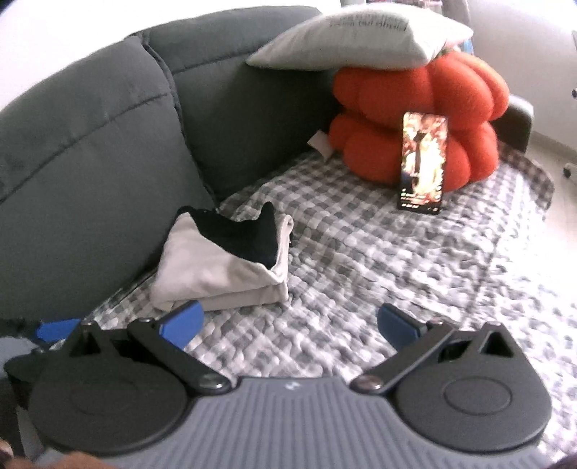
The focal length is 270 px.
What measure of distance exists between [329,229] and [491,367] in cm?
34.4

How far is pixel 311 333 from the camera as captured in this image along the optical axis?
0.296 meters

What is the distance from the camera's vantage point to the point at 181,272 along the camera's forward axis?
36.1 cm

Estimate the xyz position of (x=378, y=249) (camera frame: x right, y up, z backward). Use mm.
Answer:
(121, -13, -353)

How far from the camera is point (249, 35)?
48.8 cm

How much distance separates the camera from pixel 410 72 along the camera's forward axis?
1.116 feet

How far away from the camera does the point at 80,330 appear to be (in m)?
0.064

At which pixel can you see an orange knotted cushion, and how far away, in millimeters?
(393,93), 366 millimeters

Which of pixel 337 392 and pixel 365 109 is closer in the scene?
pixel 337 392

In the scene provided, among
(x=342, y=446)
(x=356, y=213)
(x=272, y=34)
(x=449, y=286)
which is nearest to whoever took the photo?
(x=342, y=446)

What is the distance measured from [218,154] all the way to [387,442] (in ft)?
1.765

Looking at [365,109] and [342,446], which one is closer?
[342,446]

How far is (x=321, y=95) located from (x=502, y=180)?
1.485ft

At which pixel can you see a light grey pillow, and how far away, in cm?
(361, 40), 31.7 cm

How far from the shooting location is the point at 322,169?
20.75 inches

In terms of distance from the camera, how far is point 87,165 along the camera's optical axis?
0.320 m

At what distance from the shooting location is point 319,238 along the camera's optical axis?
393 mm

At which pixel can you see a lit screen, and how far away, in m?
(422, 162), 0.377 m

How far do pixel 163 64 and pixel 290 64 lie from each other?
0.262 metres

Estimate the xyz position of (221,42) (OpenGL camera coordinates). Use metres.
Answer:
(-0.153, 0.438, -0.462)
